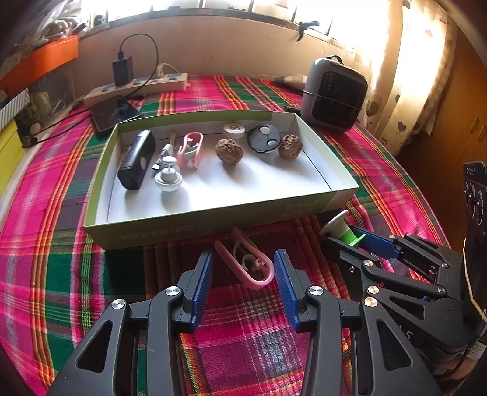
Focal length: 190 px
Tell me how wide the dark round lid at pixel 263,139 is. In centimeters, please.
I'd estimate 4.0 centimeters.
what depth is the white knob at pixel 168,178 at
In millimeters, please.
154 millimeters.
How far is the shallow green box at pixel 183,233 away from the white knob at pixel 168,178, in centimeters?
The distance is about 5.4 centimeters.
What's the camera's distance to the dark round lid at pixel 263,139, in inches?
Depth: 8.5 inches.
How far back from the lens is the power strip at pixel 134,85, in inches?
11.4 inches, roughly.
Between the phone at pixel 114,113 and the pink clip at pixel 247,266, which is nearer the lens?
The pink clip.
